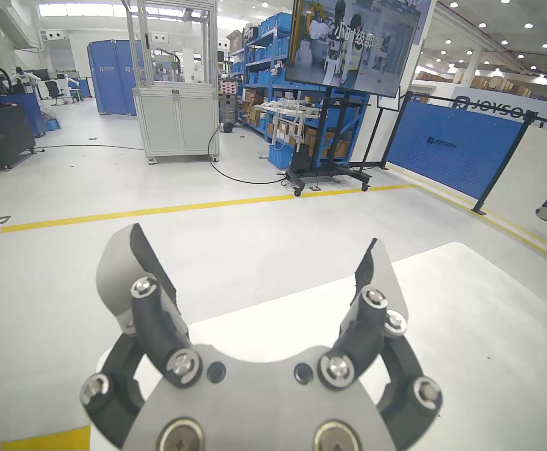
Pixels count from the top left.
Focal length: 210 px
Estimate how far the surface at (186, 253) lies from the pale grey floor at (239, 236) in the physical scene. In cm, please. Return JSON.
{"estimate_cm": 39.7}
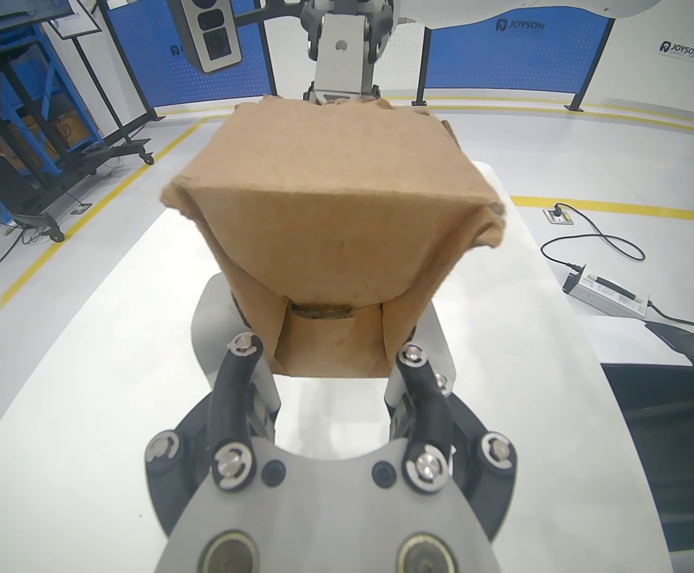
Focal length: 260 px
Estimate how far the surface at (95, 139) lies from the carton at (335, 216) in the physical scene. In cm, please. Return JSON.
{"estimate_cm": 332.4}
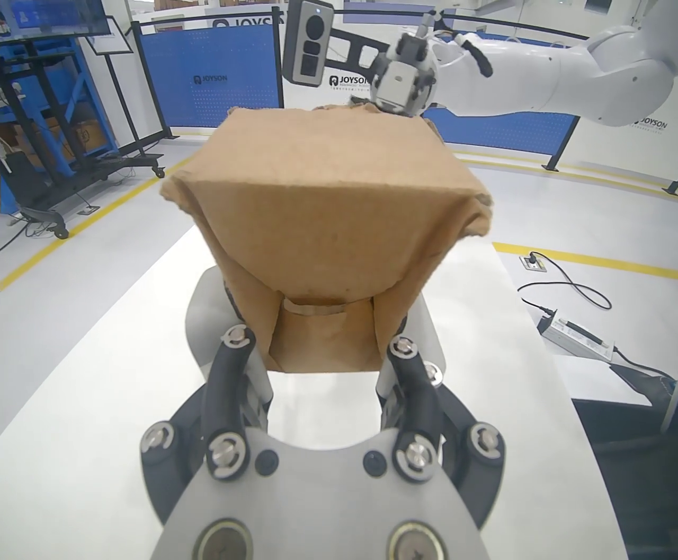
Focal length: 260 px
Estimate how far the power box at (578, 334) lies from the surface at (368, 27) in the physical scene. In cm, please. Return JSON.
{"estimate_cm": 279.2}
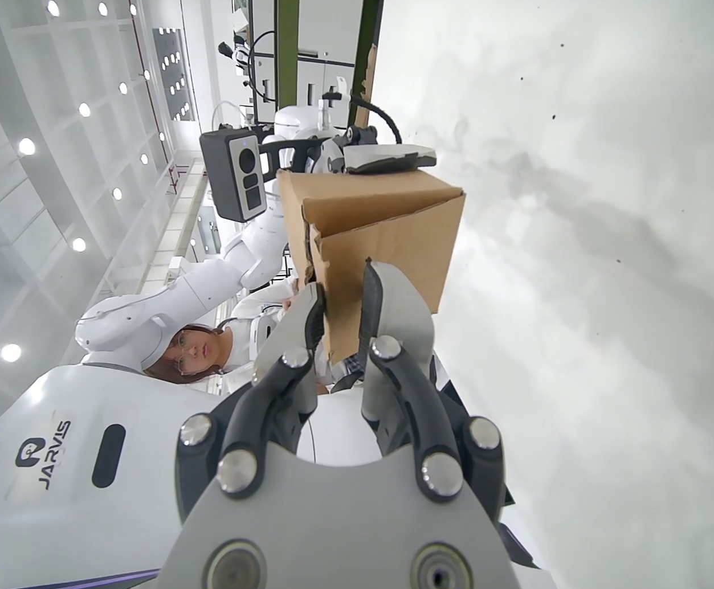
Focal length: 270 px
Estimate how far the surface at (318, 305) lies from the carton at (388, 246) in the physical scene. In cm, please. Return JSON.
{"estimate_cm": 5.1}
